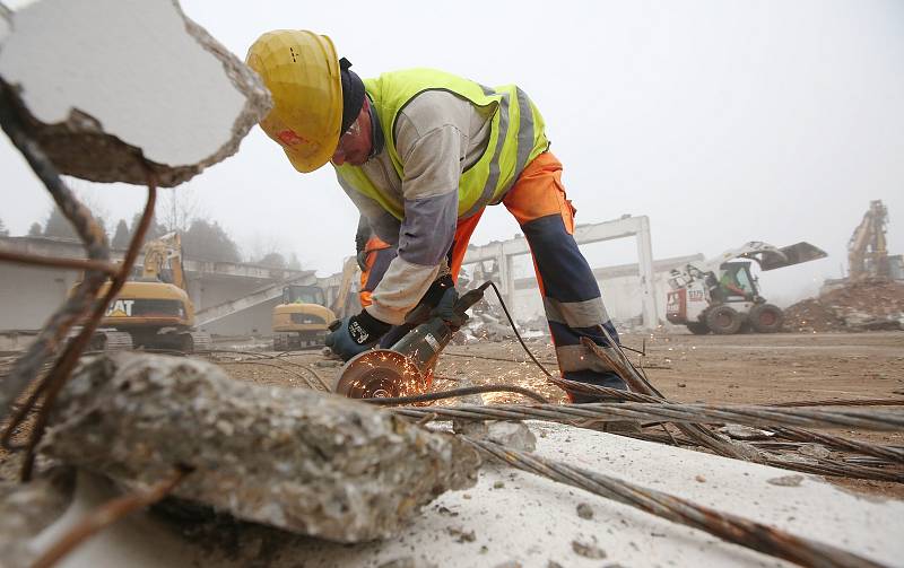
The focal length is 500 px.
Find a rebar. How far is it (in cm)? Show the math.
Position in the image: (86, 331)
Endpoints: (20, 475), (156, 180)
Size in pixels = √((156 − 20)² + (475 − 180)²) = 325 px
Real size ≈ 32.6 cm
Distance from the camera = focal length × real size ÷ size in pixels = 500 × 32.6 ÷ 325 = 50.2 cm
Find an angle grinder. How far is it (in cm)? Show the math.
Position in the image: (403, 357)
Endpoints: (348, 396), (489, 285)
Size in pixels = √((489 − 348)² + (396 − 285)²) = 179 px
Real size ≈ 43.1 cm
Distance from the camera = focal length × real size ÷ size in pixels = 500 × 43.1 ÷ 179 = 120.4 cm
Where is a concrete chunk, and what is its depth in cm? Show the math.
Position in the image: (255, 445)
Endpoints: (59, 404), (469, 486)
Size in pixels = √((469 − 59)² + (486 − 404)²) = 418 px
Real size ≈ 39.8 cm
Distance from the camera = focal length × real size ÷ size in pixels = 500 × 39.8 ÷ 418 = 47.6 cm
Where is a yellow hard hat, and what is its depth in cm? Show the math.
Position in the image: (301, 94)
Endpoints: (286, 29), (316, 167)
Size in pixels = √((316 − 286)² + (167 − 29)²) = 141 px
Real size ≈ 30.8 cm
Distance from the camera = focal length × real size ÷ size in pixels = 500 × 30.8 ÷ 141 = 109.2 cm
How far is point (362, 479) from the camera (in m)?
0.494
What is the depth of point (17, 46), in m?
0.482
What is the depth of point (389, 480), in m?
0.513
